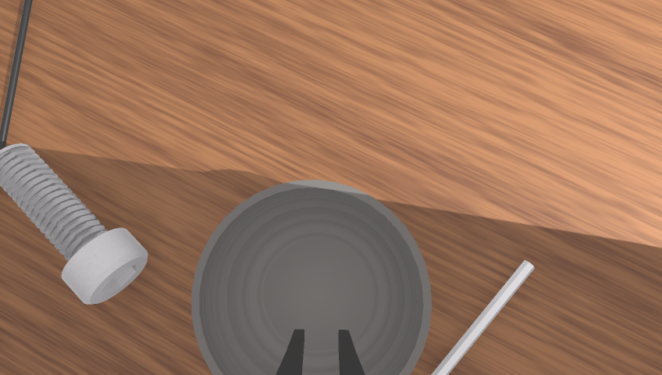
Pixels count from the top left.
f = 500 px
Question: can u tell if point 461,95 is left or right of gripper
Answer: Right

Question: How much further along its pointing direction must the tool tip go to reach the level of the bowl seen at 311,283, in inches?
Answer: About 2.0 inches

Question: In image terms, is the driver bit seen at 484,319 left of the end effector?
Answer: No

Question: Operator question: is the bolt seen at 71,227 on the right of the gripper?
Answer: No

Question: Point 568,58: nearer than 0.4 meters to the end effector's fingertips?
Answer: Yes

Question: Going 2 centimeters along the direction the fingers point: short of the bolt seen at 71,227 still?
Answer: Yes

